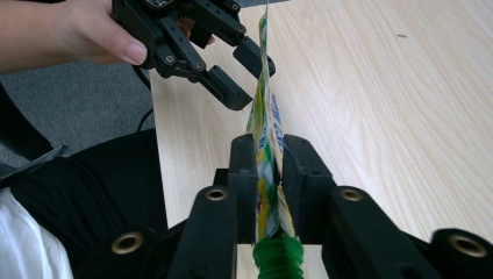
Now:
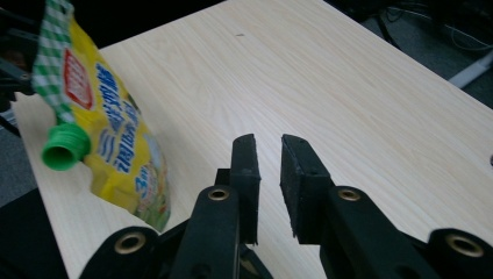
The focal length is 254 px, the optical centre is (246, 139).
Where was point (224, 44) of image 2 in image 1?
[380, 43]
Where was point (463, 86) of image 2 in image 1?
out of view
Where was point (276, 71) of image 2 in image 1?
[436, 98]
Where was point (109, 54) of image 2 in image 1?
[249, 16]
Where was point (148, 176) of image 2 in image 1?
hidden
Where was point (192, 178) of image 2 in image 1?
hidden
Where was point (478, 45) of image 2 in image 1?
out of view
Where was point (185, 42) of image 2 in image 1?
[334, 26]
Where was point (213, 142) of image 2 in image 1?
[342, 163]
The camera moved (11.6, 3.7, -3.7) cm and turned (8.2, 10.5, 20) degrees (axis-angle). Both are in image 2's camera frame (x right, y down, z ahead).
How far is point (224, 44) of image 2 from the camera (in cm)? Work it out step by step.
In image 1: (380, 43)
Lens distortion: small
Corrected for the turn = (380, 43) rotated by (-8.2, -10.5, -20) degrees = (292, 59)
Disparity in x = 292 - 224 = 68 px
Pixels from centre = 292 - 246 = 46 px
Depth = (focal length * move right - pixels from centre * move ahead) / disparity = (254 * 11.6 - 46 * (-3.7)) / 68 = (2946.4 - (-170.2)) / 68 = 3116.6 / 68 = 45.8 cm
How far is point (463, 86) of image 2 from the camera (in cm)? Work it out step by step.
In image 1: out of view, so can't triangulate
Depth ≈ 126.0 cm
